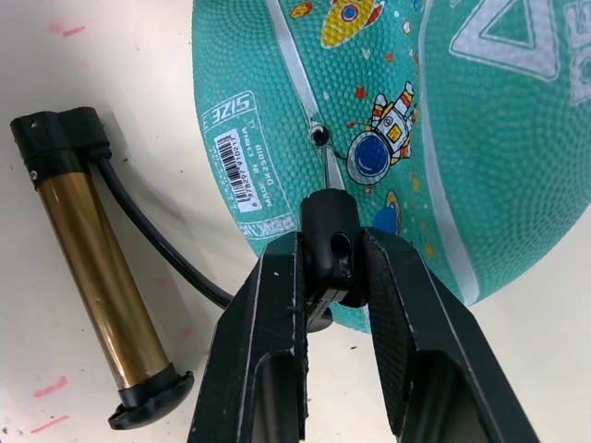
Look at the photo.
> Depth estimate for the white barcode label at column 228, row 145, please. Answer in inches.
About 5.3 inches.
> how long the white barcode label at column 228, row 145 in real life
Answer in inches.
Estimated 1.2 inches.
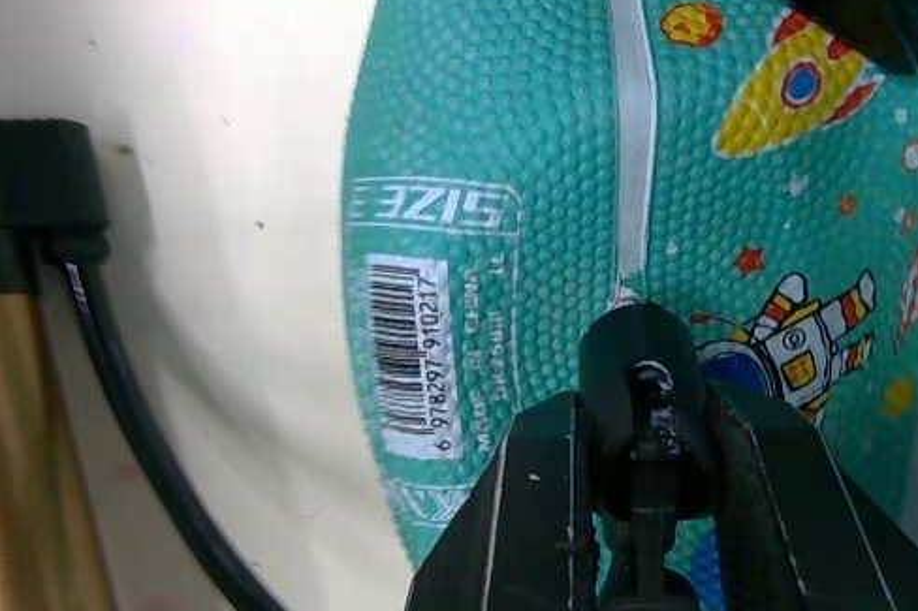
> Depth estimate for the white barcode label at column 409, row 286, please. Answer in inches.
About 4.5 inches.
